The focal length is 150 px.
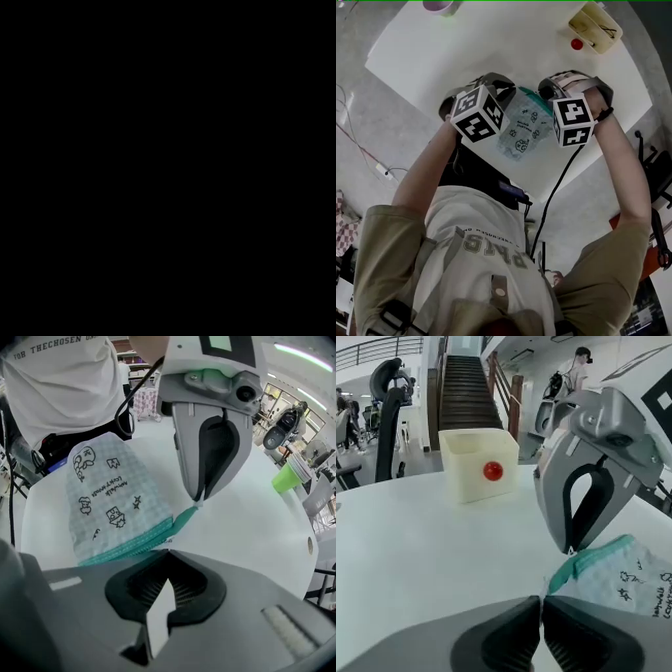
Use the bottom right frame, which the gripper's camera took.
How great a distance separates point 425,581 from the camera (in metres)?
0.136

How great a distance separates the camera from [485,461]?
9.21 inches

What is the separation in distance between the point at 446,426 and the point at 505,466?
2.932 meters

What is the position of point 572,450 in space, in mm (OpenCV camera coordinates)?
(48, -40, 103)

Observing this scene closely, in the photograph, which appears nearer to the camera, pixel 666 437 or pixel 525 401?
pixel 666 437

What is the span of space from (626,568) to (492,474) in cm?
21.7

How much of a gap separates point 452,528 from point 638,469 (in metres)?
0.217

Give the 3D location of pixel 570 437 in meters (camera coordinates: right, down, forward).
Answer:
(0.045, -0.048, 0.099)

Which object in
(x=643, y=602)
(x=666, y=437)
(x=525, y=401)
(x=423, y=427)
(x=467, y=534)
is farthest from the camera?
(x=525, y=401)

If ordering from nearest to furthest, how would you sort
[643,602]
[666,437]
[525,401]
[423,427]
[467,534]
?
1. [666,437]
2. [643,602]
3. [467,534]
4. [423,427]
5. [525,401]

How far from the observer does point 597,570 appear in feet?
0.416

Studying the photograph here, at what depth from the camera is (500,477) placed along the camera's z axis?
24.6 cm

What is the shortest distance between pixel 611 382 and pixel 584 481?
325mm

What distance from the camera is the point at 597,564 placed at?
0.129m

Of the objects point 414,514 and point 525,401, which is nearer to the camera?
point 414,514

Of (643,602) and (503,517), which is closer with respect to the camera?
(643,602)

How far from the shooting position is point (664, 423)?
0.061m

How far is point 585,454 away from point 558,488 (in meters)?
0.034

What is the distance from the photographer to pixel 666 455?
0.076 m

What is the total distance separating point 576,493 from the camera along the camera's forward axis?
30.8 cm

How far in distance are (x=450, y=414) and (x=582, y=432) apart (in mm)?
3313

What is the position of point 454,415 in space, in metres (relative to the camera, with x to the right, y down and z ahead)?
(-0.978, -1.647, 2.785)

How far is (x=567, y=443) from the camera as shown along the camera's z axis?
101 millimetres
